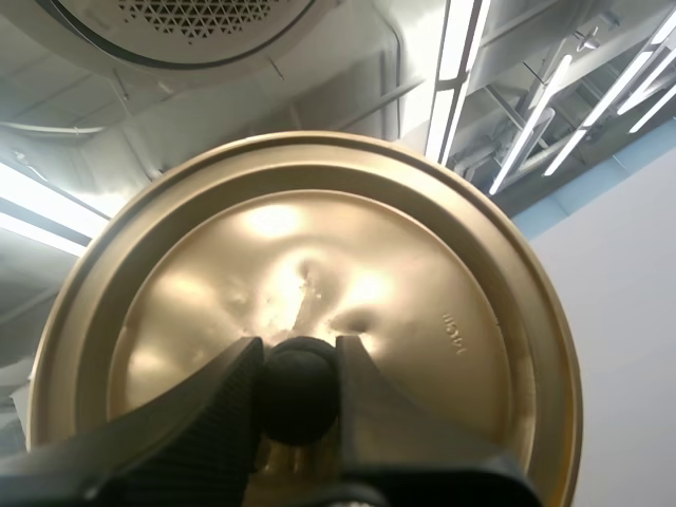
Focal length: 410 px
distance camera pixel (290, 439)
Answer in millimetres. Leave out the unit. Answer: 115
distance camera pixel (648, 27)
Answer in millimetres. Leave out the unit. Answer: 3023
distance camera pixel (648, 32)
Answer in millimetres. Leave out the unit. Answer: 3096
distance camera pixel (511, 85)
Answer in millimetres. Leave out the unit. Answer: 3613
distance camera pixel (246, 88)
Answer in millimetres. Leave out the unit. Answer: 1696
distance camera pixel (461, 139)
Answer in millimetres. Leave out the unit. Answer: 4023
